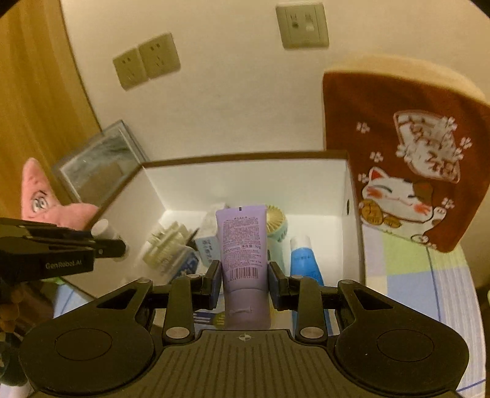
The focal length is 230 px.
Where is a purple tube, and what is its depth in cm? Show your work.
Location: (242, 234)
Edge pixels: (223, 269), (266, 267)
Size in pixels = sqrt((266 - 223)**2 + (269 - 267)**2) = 43 px
Physical size ~ 2.5 cm
Depth = focal length * physical size / size in pixels = 230 * 2.5 / 43 = 13.4 cm
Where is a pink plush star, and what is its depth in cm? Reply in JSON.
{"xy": [53, 212], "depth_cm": 32.1}
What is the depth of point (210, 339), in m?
0.055
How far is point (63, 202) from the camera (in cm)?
41.0
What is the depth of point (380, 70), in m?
0.181
